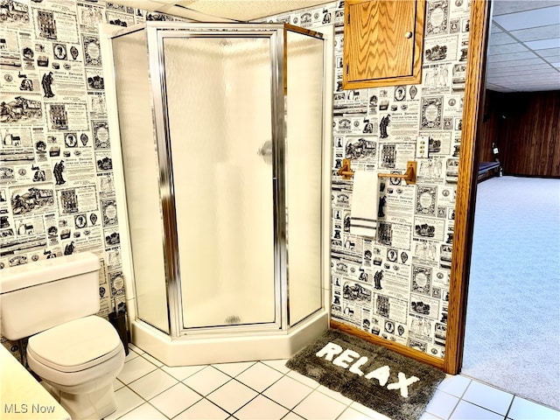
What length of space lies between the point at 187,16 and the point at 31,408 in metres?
2.42

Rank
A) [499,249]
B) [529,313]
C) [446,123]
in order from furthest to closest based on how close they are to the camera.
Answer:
[499,249] > [529,313] > [446,123]

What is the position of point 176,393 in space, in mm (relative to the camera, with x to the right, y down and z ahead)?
(-558, 987, 2100)

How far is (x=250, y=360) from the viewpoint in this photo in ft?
7.84

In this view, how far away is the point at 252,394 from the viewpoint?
2096 mm

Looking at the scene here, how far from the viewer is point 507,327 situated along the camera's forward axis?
8.96 ft

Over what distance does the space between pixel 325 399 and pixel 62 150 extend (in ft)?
6.52

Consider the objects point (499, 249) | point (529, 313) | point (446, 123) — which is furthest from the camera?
point (499, 249)

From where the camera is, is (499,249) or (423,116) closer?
(423,116)

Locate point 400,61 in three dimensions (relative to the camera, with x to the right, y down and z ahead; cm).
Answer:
(67, -82, 216)

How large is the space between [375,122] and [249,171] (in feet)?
2.64

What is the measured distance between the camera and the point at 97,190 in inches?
93.9

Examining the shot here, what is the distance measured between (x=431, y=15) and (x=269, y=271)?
169 cm

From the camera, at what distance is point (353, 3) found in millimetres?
2281

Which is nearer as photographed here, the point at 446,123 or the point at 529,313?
the point at 446,123

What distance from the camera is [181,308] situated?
2357 mm

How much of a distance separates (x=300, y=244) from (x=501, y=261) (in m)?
2.61

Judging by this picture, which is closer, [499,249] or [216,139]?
[216,139]

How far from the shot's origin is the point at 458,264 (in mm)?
2123

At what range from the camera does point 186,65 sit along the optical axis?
2197mm

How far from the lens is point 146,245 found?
2459mm

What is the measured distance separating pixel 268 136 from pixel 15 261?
153 centimetres

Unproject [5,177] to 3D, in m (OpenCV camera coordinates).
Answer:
(-1.41, -0.17, 2.00)
